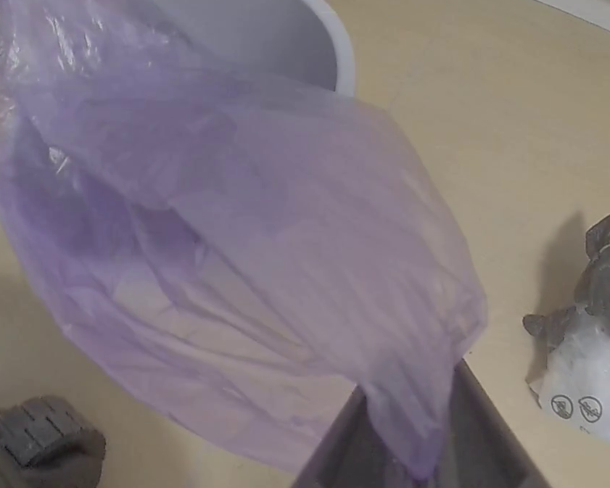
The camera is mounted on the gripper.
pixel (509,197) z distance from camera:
15.4 inches.
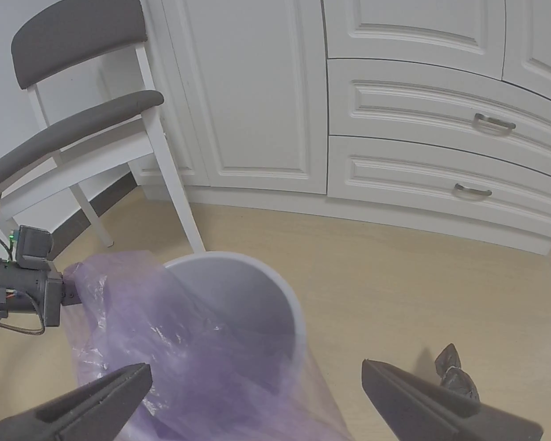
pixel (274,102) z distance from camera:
22.3 inches.
